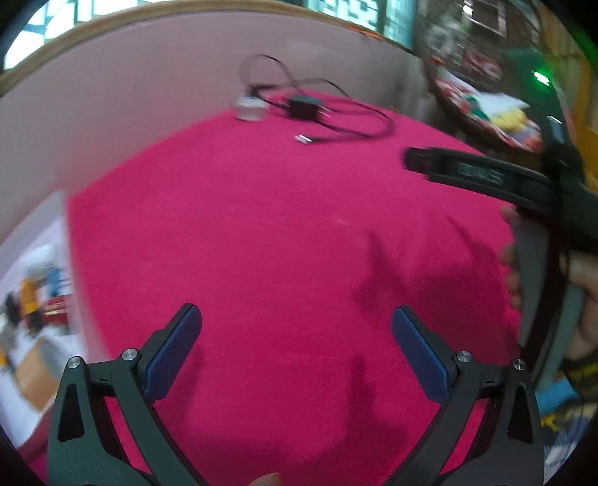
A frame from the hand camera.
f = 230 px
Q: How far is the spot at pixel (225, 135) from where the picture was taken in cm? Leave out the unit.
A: 34.2
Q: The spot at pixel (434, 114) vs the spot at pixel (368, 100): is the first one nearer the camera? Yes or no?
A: no
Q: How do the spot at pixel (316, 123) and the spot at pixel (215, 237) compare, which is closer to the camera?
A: spot at pixel (215, 237)
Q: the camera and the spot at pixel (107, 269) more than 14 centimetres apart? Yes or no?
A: yes
